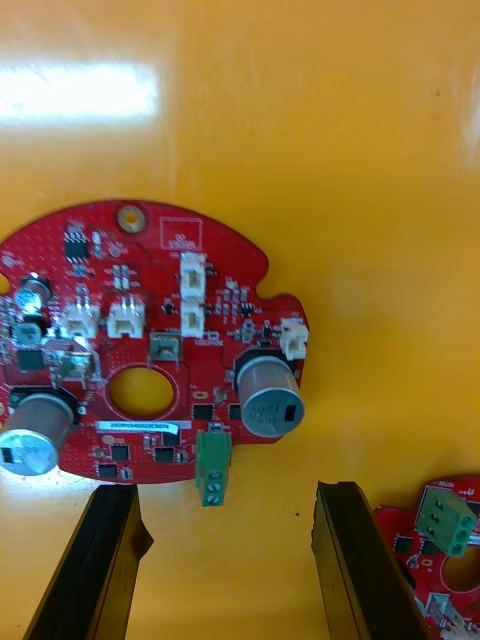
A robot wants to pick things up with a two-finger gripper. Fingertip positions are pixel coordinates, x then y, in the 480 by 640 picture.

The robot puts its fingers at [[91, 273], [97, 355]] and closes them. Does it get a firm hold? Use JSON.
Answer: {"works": true}

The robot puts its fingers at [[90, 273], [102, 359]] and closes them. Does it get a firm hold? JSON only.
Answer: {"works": true}

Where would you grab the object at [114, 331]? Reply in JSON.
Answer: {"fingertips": [[112, 255], [119, 371]]}

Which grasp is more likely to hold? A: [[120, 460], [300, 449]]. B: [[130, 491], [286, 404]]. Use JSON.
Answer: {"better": "A", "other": "blocked"}

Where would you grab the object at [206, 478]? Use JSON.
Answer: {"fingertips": [[160, 454], [260, 463]]}

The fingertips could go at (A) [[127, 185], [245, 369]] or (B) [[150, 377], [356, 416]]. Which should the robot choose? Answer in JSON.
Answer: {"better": "B", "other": "finger_hits_object"}

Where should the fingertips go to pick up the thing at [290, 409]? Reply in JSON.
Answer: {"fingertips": [[190, 409], [367, 334]]}

